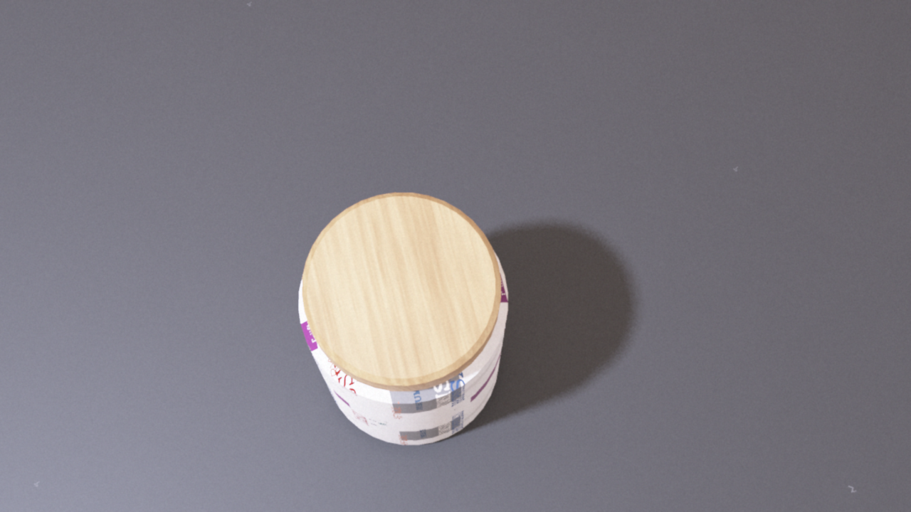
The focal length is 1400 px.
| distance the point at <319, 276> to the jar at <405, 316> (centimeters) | 3.1 |
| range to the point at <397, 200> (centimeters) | 46.6 |
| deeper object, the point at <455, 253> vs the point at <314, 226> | point at <314, 226> |
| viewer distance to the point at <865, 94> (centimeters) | 61.2 |
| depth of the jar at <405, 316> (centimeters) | 45.6 |
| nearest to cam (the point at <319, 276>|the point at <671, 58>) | point at <319, 276> |
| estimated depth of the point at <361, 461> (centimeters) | 56.8 |
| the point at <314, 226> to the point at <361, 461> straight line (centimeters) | 10.2 |
